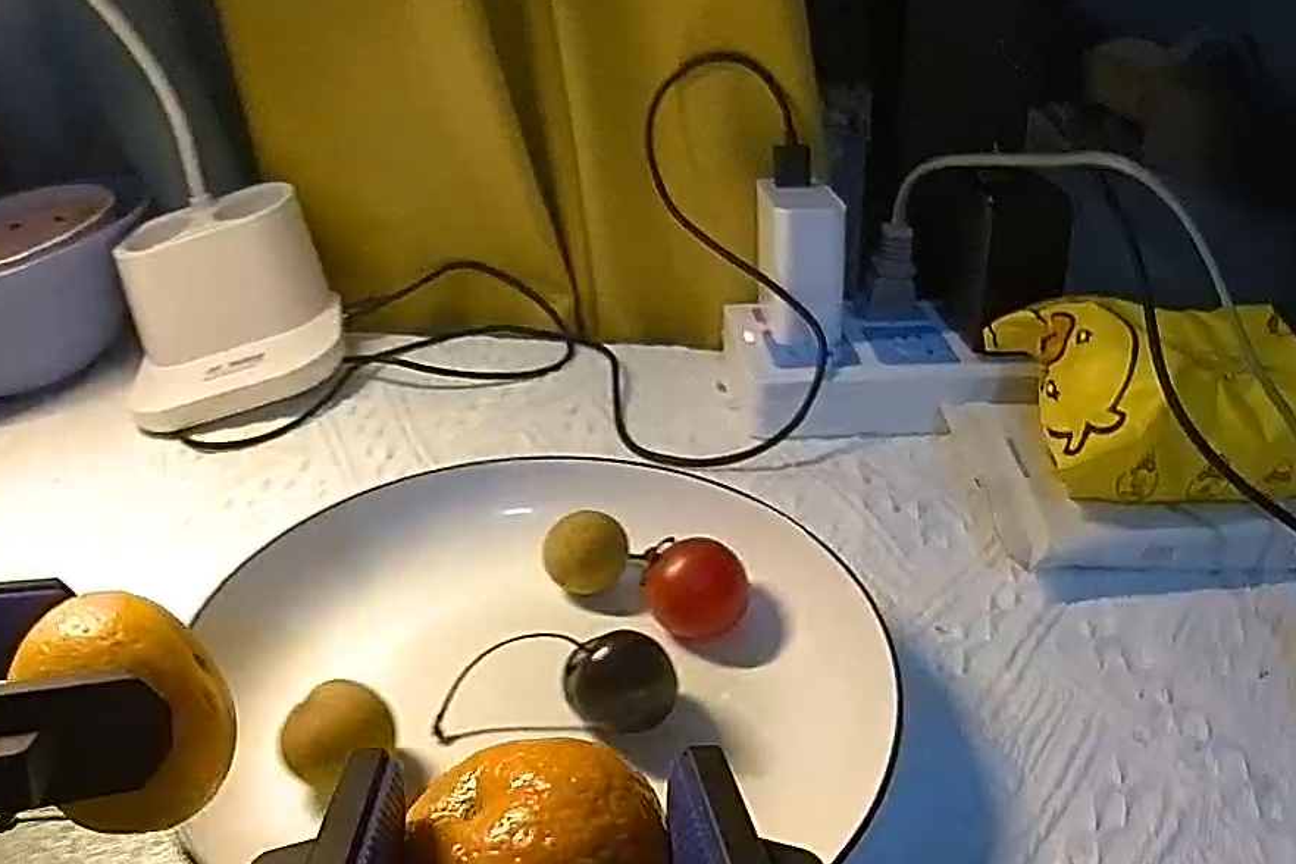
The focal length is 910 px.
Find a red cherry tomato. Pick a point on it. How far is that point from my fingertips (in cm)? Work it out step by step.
Where the fingertips would meet: pixel (541, 783), depth ≈ 12.9 cm
Red cherry tomato: pixel (695, 584), depth ≈ 23.4 cm
Ahead = object depth − fingertip depth = 23.4 − 12.9 = 10.5 cm
Right of the fingertips ≈ 4.1 cm
Down from the fingertips ≈ -2.3 cm
Straight-line distance = √(ahead² + right² + down²) = √(10.5² + 4.1² + (-2.3)²) = 11.5 cm
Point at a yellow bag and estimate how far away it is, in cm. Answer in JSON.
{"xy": [1113, 438], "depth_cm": 23.8}
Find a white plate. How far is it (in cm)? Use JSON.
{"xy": [385, 589], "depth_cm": 26.5}
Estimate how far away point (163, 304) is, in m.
0.384
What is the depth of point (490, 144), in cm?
35.8
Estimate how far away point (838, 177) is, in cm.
36.4
